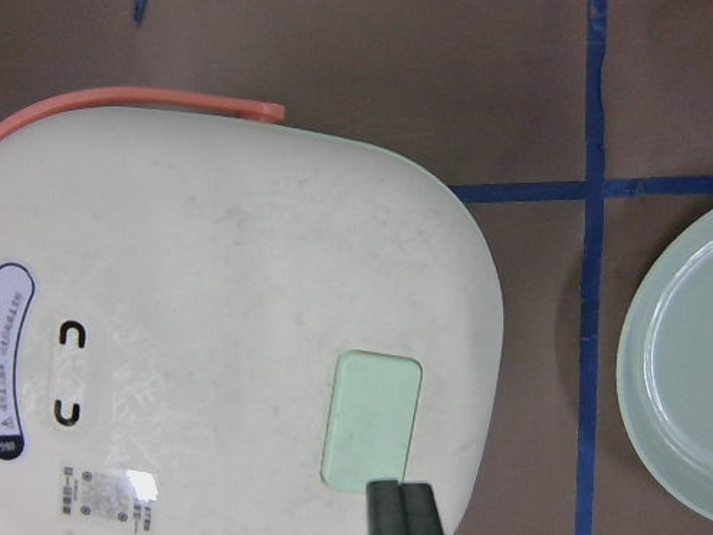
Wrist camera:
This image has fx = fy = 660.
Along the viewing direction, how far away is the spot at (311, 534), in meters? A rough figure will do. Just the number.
0.21
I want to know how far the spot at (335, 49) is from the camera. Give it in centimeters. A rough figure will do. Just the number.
36
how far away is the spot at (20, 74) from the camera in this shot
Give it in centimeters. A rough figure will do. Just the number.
38
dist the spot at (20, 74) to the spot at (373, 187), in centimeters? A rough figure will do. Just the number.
28
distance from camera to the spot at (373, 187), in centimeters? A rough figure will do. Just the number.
20
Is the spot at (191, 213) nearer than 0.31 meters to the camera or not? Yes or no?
Yes
